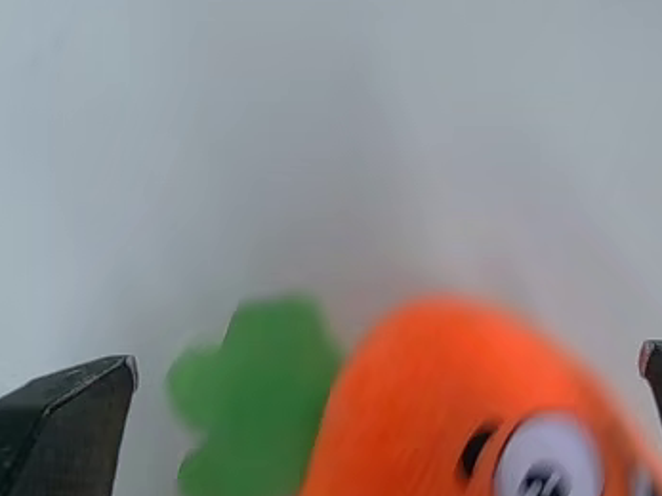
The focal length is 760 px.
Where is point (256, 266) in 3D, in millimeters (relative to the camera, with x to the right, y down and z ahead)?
(-15, 4, 153)

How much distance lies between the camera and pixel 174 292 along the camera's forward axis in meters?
0.146

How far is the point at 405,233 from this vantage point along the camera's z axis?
165 millimetres

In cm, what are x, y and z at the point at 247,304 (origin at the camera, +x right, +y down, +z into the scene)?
(-1.7, 1.1, 14.9)

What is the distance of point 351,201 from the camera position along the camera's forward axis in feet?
0.534

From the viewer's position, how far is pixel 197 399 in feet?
0.455

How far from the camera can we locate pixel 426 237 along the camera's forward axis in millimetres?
166

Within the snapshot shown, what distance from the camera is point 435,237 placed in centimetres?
16.7

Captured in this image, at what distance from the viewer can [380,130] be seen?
0.169 m

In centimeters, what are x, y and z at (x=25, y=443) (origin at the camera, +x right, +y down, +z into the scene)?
(-2.9, 1.8, 6.9)

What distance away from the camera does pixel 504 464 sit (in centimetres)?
12.2

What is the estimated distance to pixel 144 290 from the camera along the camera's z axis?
14.5cm

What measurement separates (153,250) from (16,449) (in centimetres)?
8.1
